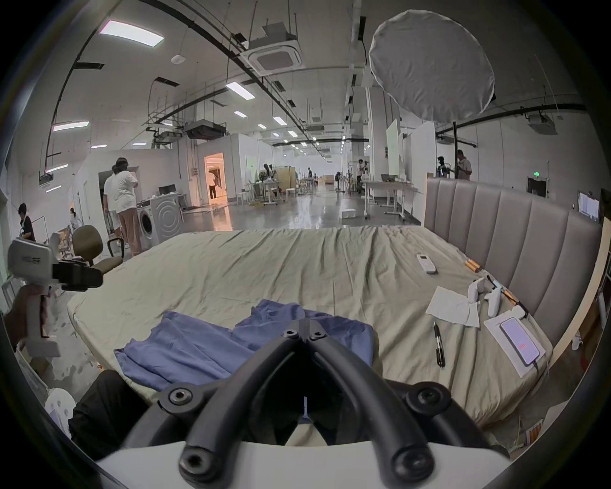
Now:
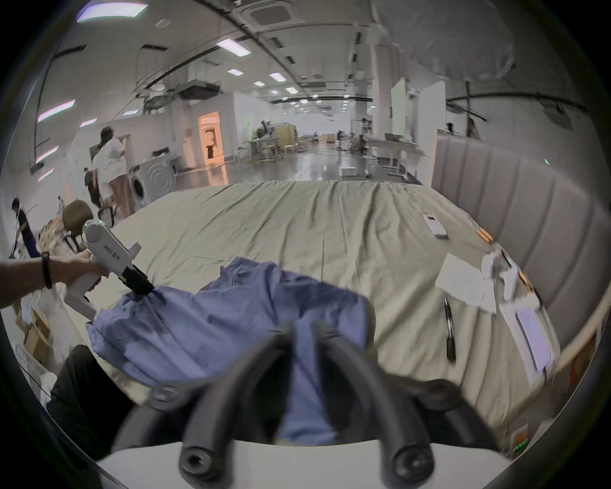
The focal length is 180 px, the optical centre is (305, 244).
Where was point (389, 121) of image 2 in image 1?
[384, 161]
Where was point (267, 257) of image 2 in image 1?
[288, 299]
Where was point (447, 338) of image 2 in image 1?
[437, 350]
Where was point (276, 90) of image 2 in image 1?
[278, 133]
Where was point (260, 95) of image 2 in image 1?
[262, 137]
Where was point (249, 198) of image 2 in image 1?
[263, 246]
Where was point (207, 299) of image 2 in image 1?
[245, 332]
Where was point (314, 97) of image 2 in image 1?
[313, 140]
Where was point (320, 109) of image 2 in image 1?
[319, 151]
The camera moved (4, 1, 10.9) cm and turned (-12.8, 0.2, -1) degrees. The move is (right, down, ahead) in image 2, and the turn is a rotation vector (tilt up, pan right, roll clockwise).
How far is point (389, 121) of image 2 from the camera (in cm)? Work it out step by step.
Same point in image 1: (384, 161)
Lens distortion: too large to triangulate
Depth ≈ 429.8 cm
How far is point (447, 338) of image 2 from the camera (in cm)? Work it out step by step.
Same point in image 1: (437, 350)
Lens distortion: too large to triangulate
Depth ≈ 21.8 cm
